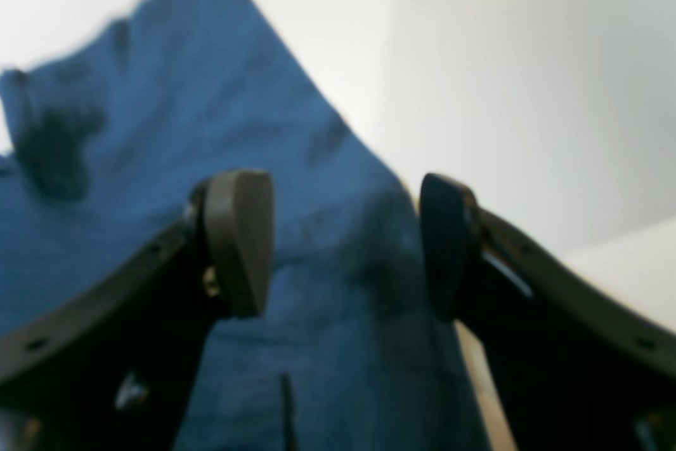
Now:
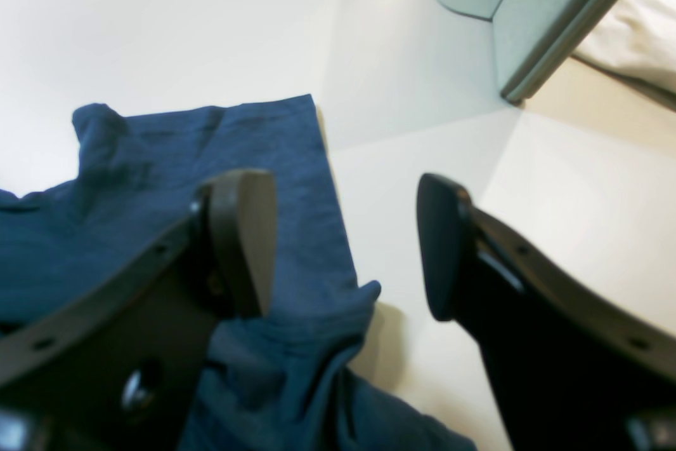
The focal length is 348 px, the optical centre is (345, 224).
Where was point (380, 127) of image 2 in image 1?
hidden
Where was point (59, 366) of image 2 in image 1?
on the gripper
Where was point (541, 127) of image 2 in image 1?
out of view
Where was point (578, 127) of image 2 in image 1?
out of view
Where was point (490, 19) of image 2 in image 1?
out of view
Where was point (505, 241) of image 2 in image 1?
on the gripper
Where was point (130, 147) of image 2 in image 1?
hidden
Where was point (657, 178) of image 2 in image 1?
out of view
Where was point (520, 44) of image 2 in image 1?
out of view
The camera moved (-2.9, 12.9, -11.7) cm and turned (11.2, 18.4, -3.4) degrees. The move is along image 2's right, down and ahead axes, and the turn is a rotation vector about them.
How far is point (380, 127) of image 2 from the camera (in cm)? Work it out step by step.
Same point in image 1: hidden, so can't triangulate
Estimated depth ≈ 27.2 cm
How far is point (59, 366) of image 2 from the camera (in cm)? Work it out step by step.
Same point in image 1: it moves with the camera, so can't triangulate
Estimated depth ≈ 5.0 cm
